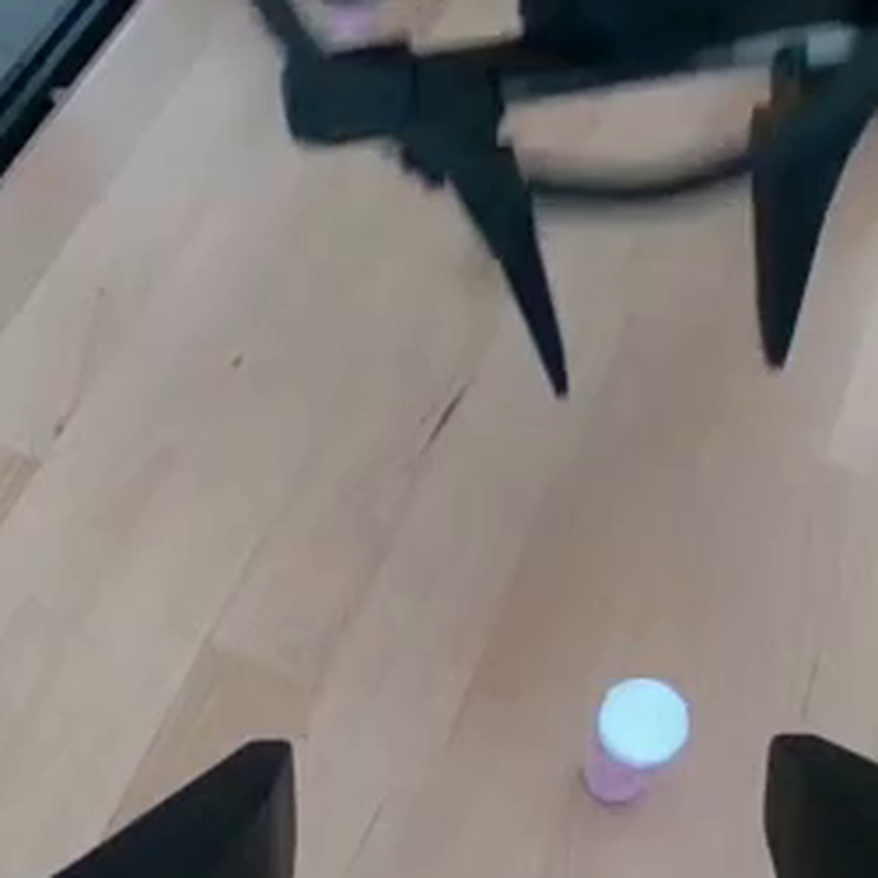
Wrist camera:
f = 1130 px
Measure the width of the white cap at pixel column 641, row 711 from the image.
[a] 2.6 cm
[b] 12.2 cm
[c] 5.7 cm
[d] 1.2 cm
Answer:
a
